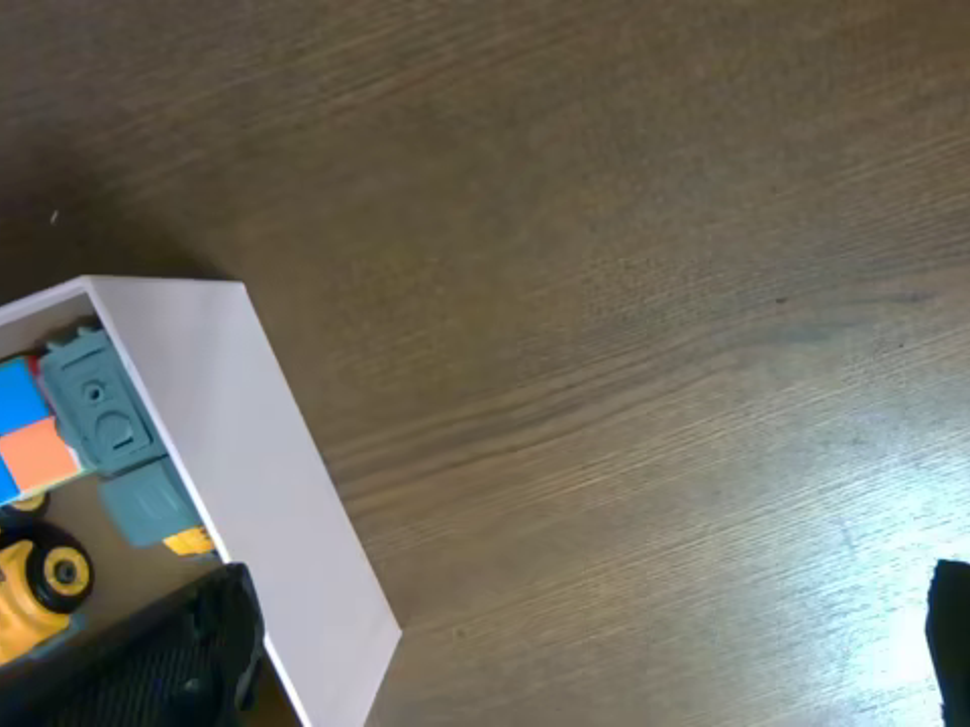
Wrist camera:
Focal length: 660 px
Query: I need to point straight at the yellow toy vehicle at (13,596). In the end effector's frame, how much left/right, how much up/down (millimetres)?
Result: left: 238 millimeters; down: 132 millimeters
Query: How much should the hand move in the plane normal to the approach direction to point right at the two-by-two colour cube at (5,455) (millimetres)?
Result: left: 223 millimeters; down: 67 millimeters
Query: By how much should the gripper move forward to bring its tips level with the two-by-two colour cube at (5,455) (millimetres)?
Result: 141 millimeters
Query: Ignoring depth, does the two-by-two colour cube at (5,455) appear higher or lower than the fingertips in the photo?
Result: higher
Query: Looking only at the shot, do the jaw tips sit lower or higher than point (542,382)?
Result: lower
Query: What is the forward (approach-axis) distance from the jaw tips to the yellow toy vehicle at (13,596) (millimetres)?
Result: 134 millimeters
